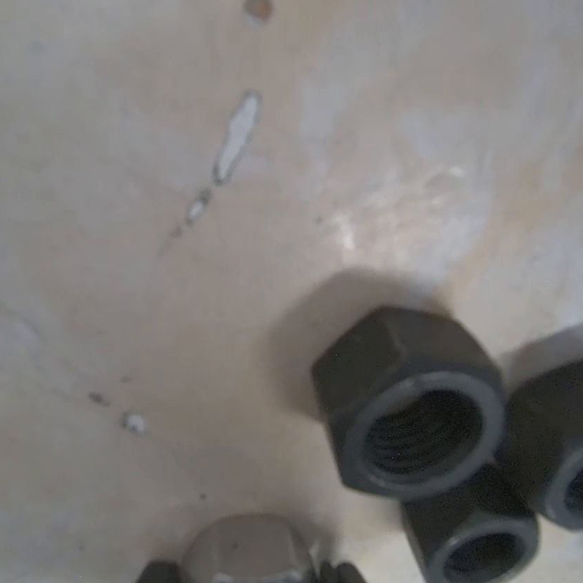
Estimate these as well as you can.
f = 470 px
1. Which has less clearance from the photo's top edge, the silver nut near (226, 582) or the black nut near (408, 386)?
the black nut
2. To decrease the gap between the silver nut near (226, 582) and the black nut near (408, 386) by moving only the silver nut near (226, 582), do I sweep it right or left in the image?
right
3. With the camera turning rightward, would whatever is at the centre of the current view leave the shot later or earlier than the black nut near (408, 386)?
earlier
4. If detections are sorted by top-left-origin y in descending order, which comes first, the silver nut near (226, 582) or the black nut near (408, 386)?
the silver nut
